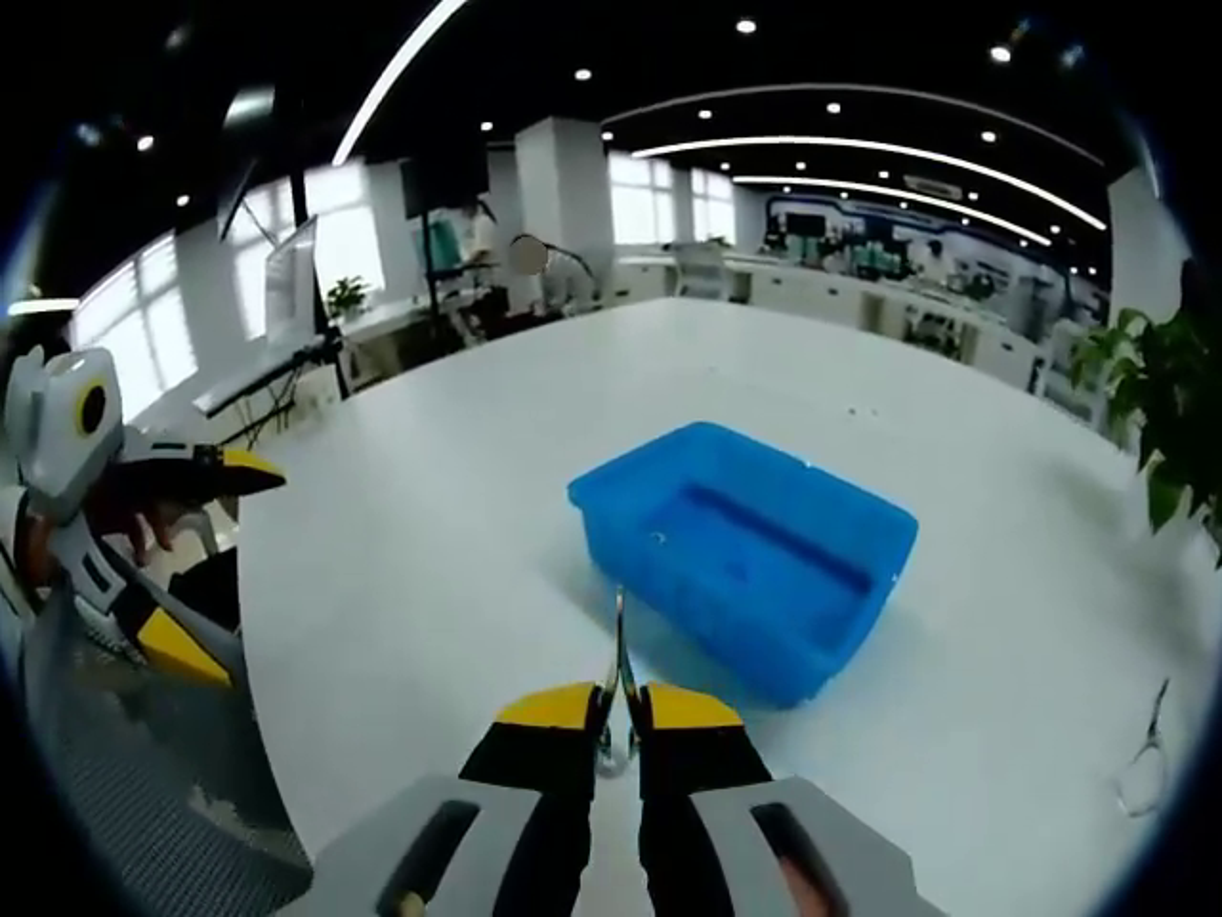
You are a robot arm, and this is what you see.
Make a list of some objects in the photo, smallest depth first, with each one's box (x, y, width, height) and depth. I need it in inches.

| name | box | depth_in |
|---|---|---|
| blue plastic bin | [569, 422, 349, 285] | 9.0 |
| computer monitor | [399, 138, 90, 82] | 49.2 |
| green potted plant | [327, 277, 42, 42] | 86.1 |
| office chair | [672, 243, 59, 57] | 102.9 |
| computer monitor | [863, 216, 31, 27] | 140.4 |
| computer monitor | [785, 212, 42, 27] | 154.8 |

